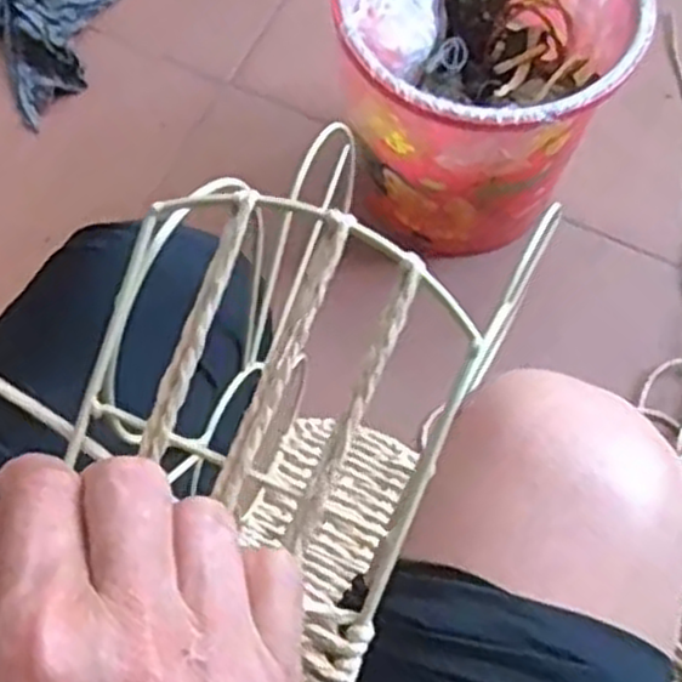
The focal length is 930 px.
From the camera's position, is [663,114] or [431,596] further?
[663,114]

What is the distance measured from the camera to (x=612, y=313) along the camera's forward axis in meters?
0.879

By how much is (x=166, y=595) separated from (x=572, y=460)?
0.582ft

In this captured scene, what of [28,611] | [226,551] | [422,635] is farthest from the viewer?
[422,635]

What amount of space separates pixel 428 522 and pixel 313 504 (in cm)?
9.3

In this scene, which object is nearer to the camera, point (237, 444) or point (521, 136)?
point (237, 444)

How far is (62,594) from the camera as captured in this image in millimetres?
240

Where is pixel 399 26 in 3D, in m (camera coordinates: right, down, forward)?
(0.049, -0.262, 0.764)

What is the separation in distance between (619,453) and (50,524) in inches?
8.68

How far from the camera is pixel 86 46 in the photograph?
1.000m

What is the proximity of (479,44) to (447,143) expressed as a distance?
14.8cm

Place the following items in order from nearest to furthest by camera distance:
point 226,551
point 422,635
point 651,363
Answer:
1. point 226,551
2. point 422,635
3. point 651,363

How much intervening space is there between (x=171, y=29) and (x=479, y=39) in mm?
370

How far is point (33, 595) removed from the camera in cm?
23.8

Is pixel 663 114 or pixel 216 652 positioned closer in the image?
pixel 216 652

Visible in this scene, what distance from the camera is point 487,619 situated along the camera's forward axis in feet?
1.130

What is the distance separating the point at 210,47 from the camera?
1.007m

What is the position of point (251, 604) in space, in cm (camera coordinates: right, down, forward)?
(-2.5, 7.5, 26.5)

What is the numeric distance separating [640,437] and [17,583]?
0.247 metres

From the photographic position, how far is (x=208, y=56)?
1001 mm

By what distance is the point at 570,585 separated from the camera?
13.74 inches

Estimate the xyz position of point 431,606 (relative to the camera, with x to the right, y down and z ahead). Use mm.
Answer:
(34, 99, 352)

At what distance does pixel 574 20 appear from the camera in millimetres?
808
